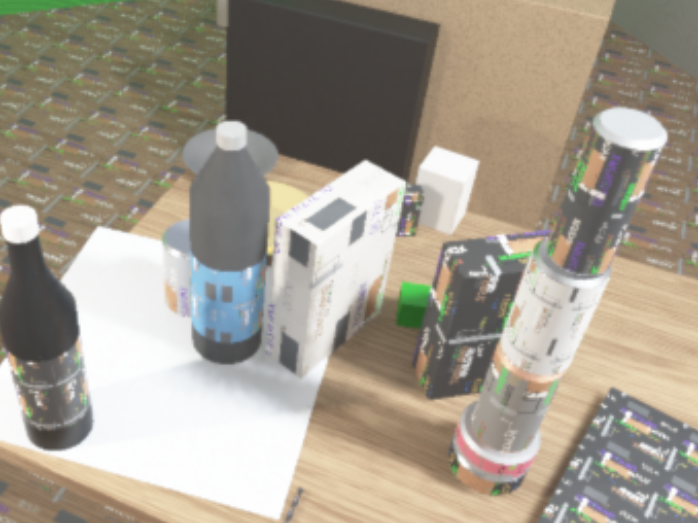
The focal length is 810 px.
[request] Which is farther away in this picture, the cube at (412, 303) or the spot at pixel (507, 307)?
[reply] the cube at (412, 303)
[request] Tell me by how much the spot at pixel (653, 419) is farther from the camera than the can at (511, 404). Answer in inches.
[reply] 6.9 inches
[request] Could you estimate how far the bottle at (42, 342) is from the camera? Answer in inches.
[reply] 29.4 inches
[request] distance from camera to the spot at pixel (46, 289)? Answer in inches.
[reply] 28.8 inches
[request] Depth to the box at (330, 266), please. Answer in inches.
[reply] 35.0 inches
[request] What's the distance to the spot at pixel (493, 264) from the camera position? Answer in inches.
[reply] 34.2 inches
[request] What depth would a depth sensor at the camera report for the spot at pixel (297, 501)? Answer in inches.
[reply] 33.6 inches
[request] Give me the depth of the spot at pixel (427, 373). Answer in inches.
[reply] 38.4 inches
